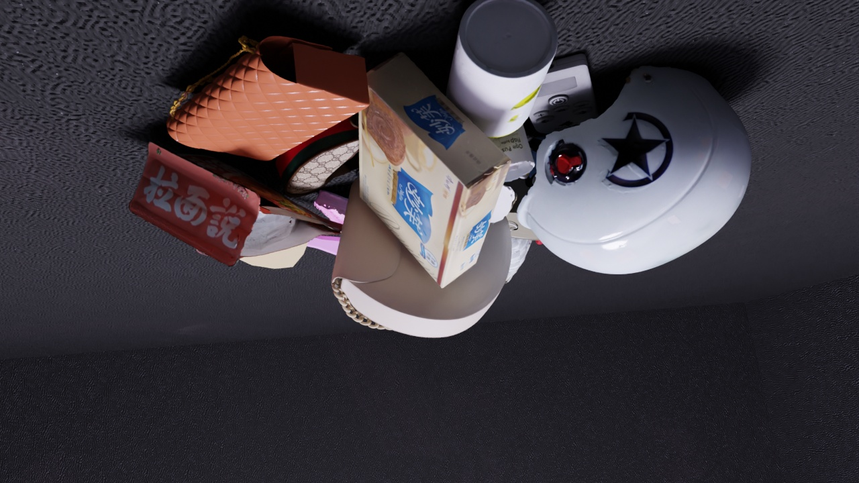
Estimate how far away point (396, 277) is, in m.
0.704
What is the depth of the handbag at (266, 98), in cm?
56.2
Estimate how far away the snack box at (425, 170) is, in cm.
62.5
